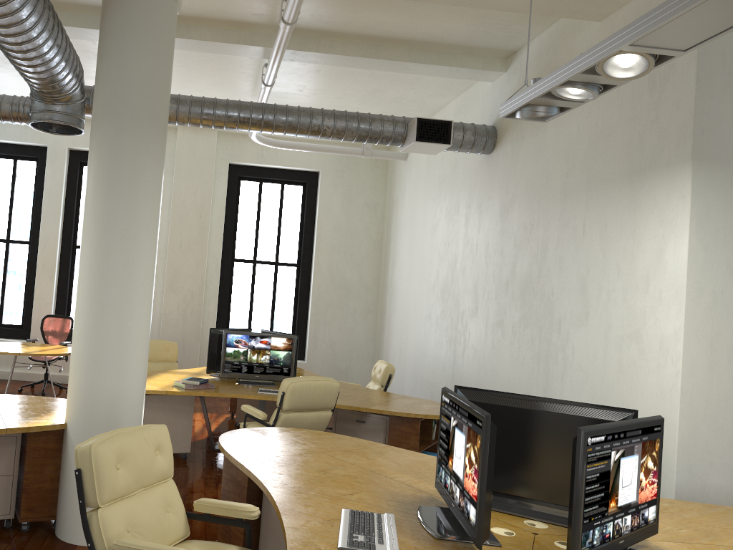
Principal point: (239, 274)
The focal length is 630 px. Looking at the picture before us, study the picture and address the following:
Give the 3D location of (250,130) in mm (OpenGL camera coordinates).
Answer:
(121, 1562, -6875)

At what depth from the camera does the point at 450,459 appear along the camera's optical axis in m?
2.88

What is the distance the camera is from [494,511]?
301 cm

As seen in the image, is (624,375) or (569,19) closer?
(624,375)

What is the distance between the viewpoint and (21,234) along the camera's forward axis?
16.4 metres

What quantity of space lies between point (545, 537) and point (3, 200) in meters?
15.6

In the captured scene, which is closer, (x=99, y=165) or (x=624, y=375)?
(x=99, y=165)

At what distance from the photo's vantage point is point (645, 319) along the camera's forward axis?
14.4 feet

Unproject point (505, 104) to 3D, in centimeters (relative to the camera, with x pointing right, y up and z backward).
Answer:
(161, 103, -385)

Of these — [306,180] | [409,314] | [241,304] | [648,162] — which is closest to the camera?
[648,162]

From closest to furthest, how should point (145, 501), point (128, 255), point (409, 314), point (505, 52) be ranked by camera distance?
point (145, 501) → point (128, 255) → point (505, 52) → point (409, 314)

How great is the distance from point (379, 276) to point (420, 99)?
3.50 m

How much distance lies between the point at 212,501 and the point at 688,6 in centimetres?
285

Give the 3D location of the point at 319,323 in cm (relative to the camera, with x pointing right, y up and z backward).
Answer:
(137, -83, -1087)

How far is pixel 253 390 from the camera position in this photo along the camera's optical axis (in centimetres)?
634

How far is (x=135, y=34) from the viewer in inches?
164

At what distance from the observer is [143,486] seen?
9.42 feet

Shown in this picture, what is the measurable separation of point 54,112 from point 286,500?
14.1 feet

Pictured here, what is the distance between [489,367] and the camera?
6.64m

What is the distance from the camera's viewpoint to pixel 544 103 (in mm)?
3586

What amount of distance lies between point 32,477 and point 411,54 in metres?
5.51

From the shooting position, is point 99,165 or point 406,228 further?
point 406,228

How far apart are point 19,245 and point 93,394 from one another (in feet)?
43.3
